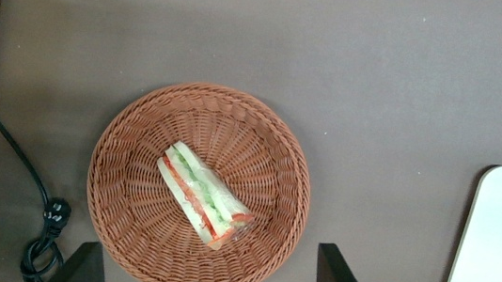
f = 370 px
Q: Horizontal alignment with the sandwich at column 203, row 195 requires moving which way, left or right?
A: left
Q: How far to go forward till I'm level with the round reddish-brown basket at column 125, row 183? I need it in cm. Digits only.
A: 34.9
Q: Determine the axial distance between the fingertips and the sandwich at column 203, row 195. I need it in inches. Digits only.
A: 10.3
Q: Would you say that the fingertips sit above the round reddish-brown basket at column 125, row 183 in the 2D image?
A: no
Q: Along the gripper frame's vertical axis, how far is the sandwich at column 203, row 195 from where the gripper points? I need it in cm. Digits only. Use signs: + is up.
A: -6.8
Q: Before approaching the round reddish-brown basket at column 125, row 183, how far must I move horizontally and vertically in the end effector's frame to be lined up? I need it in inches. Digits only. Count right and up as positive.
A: -5.9, -3.2
